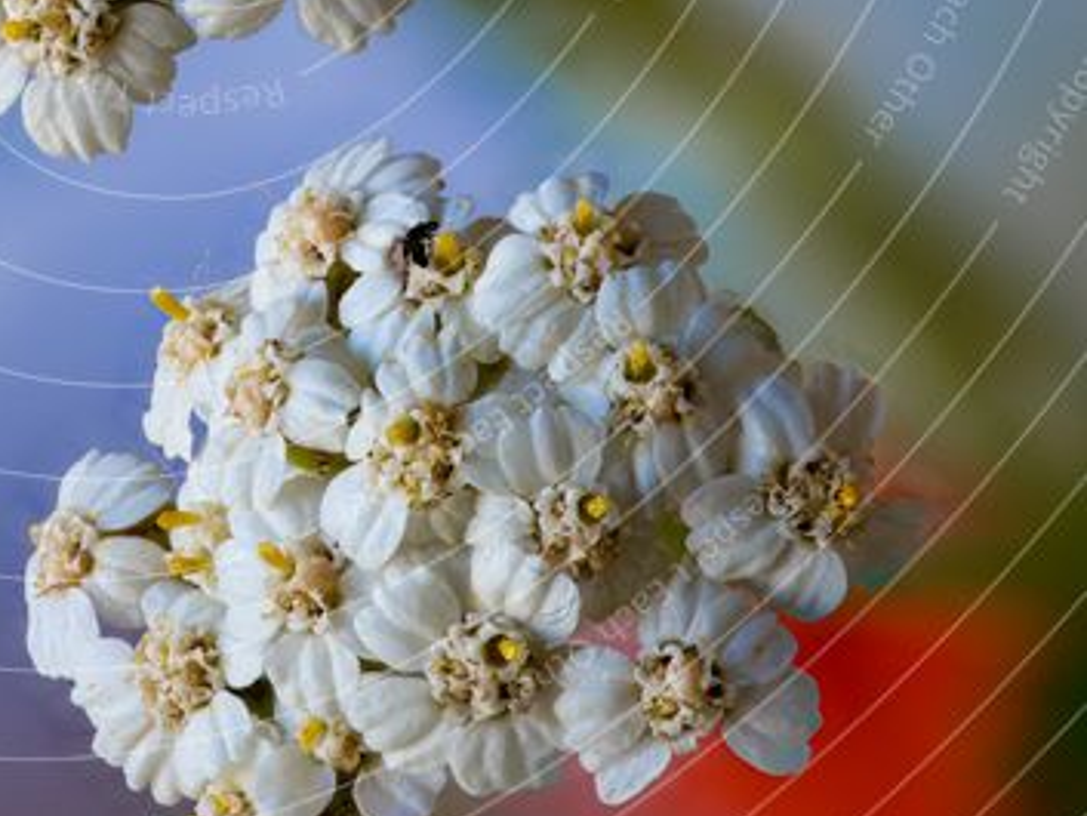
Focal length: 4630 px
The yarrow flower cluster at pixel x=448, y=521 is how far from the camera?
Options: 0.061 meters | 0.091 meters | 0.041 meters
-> 0.091 meters
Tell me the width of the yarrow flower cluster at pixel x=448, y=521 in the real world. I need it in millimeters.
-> 17 millimeters.
